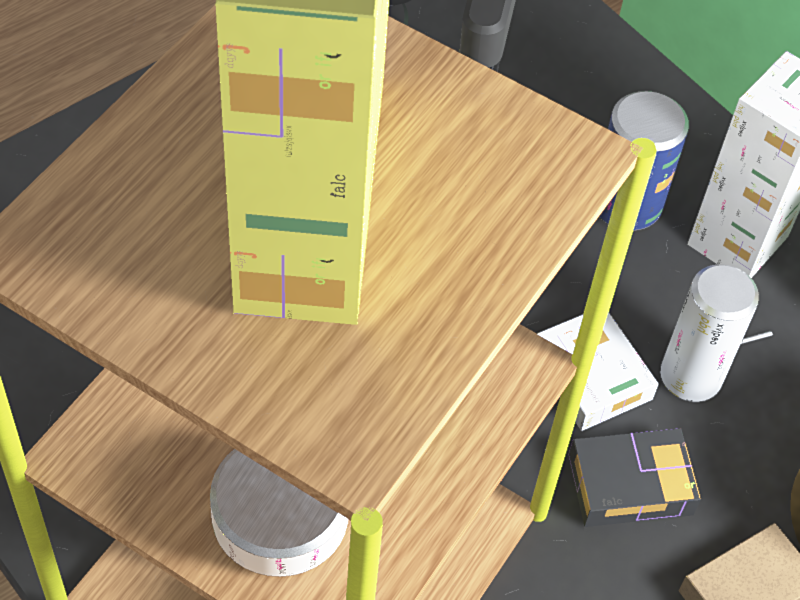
the can at [708, 332] z-depth:
4.0 feet.
depth to the box at [633, 477]:
4.1 feet.
dist the point at [736, 201] to the box at [633, 477]:
0.9 feet.
the point at [52, 282] ↔ the can at [708, 332] distance:
2.0 feet.
